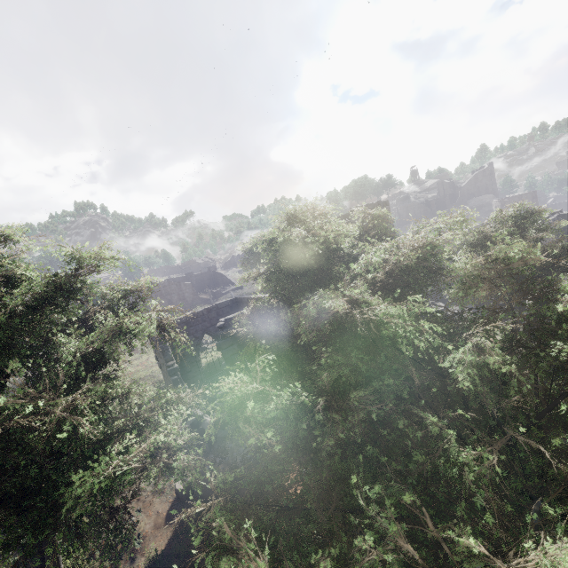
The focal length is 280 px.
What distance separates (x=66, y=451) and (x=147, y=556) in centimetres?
587

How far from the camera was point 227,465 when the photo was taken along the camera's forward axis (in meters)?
10.6

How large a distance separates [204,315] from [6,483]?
43.0 ft

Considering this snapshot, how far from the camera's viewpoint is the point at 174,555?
8.04 m

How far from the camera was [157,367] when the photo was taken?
2172cm

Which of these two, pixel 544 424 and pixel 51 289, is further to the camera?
pixel 51 289

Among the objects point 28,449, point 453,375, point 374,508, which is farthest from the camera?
point 28,449

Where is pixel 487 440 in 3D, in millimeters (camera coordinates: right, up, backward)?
(2122, -1632, -2959)

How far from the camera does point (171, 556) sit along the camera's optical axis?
8.05 meters

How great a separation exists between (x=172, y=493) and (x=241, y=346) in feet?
18.8

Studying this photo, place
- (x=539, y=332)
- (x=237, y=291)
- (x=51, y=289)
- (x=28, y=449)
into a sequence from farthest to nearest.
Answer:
(x=237, y=291)
(x=51, y=289)
(x=28, y=449)
(x=539, y=332)

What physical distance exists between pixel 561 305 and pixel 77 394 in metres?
6.98

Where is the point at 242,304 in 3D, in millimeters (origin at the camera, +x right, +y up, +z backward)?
(-2675, -1352, -18406)

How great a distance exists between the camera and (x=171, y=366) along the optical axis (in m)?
14.7

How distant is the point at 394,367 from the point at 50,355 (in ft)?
23.7

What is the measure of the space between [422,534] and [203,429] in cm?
1132

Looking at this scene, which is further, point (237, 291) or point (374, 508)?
point (237, 291)

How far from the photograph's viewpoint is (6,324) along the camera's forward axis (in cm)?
551

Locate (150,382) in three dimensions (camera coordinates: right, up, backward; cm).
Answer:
(-905, -664, -1923)

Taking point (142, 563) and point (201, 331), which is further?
point (201, 331)

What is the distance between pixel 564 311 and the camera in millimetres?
3504

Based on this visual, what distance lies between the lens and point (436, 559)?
8.13ft

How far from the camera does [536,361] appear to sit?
3584mm
